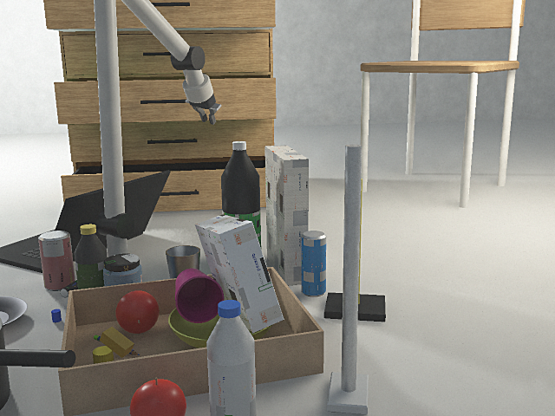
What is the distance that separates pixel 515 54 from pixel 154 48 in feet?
4.15

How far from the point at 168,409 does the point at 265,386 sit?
18.8 cm

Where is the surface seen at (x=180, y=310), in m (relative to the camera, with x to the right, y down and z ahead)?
(-0.169, 0.180, 1.020)

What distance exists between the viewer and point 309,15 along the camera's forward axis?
3833 mm

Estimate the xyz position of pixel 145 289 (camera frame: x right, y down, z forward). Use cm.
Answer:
(-25.8, 16.0, 113.9)

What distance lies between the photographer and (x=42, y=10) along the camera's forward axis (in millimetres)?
3635

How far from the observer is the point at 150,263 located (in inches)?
57.04

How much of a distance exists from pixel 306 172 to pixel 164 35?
474 millimetres

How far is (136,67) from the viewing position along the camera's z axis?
1.97 metres

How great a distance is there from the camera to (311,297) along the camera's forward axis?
123.9cm

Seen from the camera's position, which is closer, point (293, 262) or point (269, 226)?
point (293, 262)

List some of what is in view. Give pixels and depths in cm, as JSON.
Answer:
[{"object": "block", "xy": [116, 341], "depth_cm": 96.8}, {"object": "box", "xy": [240, 269], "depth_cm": 92.4}]

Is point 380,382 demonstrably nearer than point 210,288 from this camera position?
Yes

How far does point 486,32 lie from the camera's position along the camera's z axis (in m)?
4.00

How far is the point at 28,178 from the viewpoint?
8.072 ft

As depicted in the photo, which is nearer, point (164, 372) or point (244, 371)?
point (244, 371)

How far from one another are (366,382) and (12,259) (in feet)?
3.23

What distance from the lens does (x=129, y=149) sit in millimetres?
1972
